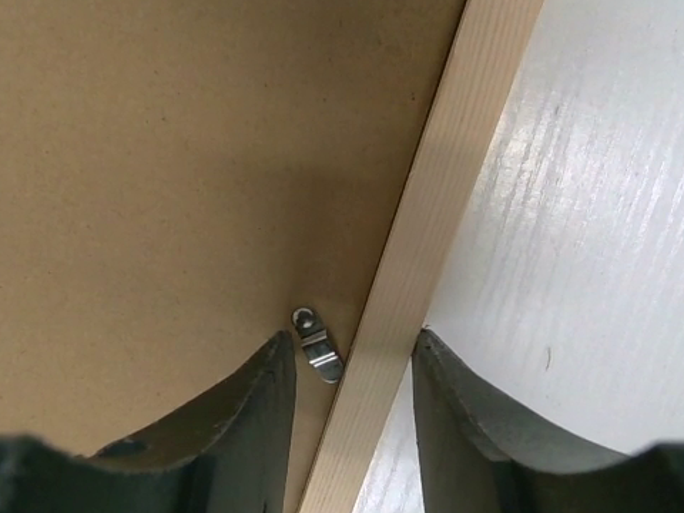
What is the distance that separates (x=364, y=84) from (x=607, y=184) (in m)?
0.07

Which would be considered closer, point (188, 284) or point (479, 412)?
point (479, 412)

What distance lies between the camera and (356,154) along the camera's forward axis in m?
0.14

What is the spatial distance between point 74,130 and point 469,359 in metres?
0.12

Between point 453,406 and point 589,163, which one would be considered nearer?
point 453,406

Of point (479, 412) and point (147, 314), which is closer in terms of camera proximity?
point (479, 412)

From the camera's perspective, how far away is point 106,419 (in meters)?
0.16

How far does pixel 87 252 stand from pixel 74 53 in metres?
0.05

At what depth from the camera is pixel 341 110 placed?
138 millimetres

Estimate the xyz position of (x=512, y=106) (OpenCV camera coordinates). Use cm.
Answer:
(4.4, -3.9, 14.3)

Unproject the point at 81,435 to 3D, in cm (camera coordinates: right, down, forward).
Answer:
(-7.8, 5.4, 16.4)

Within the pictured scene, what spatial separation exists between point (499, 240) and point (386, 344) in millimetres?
43

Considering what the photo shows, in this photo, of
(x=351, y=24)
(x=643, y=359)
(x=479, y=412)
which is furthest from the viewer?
(x=643, y=359)

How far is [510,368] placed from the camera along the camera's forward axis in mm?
163

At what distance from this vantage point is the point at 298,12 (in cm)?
13.3

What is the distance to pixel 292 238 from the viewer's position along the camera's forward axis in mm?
143

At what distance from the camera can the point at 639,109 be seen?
0.14 meters

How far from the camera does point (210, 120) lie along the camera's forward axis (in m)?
0.14

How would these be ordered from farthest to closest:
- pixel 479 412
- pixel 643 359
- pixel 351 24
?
pixel 643 359 → pixel 351 24 → pixel 479 412

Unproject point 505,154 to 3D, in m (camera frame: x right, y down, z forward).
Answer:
(0.043, -0.027, 0.147)

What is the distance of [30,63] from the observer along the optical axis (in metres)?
0.14

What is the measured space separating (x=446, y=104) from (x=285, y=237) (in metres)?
0.05
